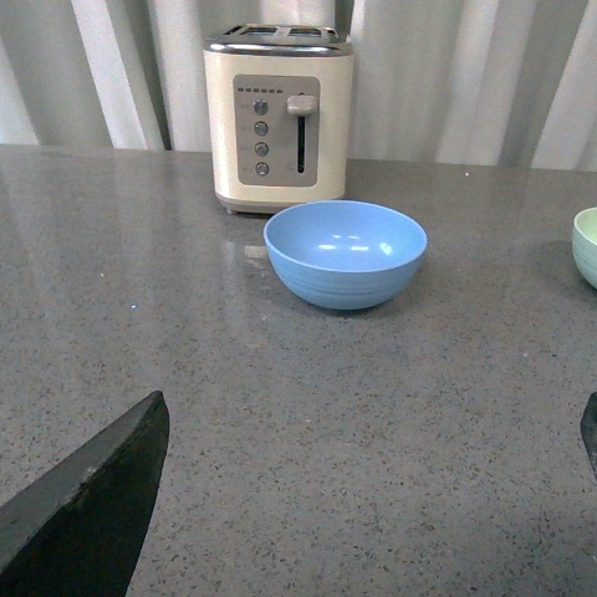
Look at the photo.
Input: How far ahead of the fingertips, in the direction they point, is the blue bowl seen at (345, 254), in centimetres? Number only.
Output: 36.0
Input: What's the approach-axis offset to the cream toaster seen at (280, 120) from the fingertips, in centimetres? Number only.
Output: 44.5
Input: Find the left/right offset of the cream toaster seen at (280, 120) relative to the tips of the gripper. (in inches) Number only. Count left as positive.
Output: 2.0
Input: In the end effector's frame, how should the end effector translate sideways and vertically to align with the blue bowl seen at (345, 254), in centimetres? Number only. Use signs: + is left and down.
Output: (-1.2, 12.6)
